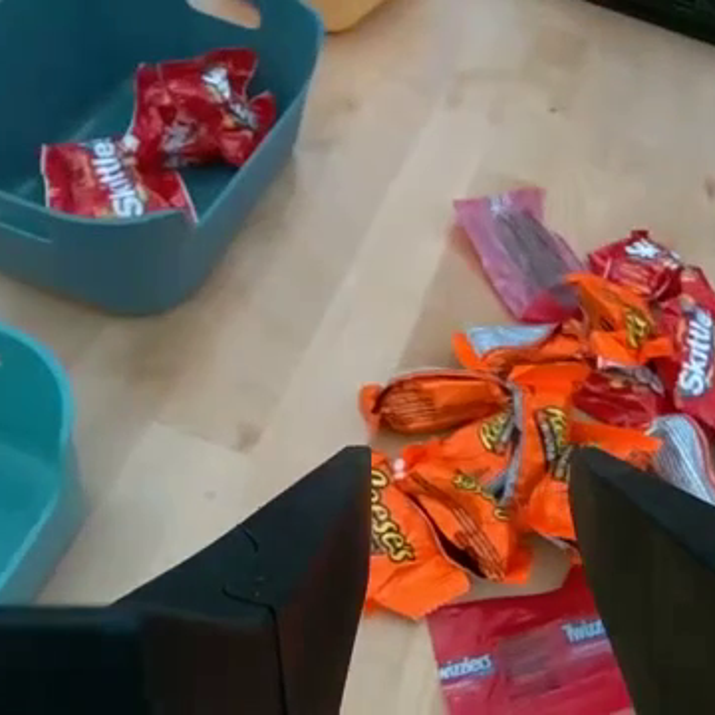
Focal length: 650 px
**How far do I need to slide sideways to line up with the red packet seen at (x=527, y=257)?
a) left by 50 mm
b) right by 50 mm**
b) right by 50 mm

**How far do I need to slide sideways to line up with the smooth teal plastic bin seen at (x=18, y=82)?
a) left by 222 mm
b) right by 222 mm**
a) left by 222 mm

**How far does the hand need to go straight ahead to be even with the red packet seen at (x=527, y=257)?
a) 289 mm
b) 559 mm**
a) 289 mm

**Checking: how far is the smooth teal plastic bin seen at (x=18, y=82) from my camera right now?
a) 332 mm
b) 622 mm
c) 94 mm
d) 177 mm**
a) 332 mm

**Up-down offset from the TCP line to the smooth teal plastic bin seen at (x=18, y=82), per the wrist camera?
a) up by 81 mm
b) down by 81 mm**
a) up by 81 mm

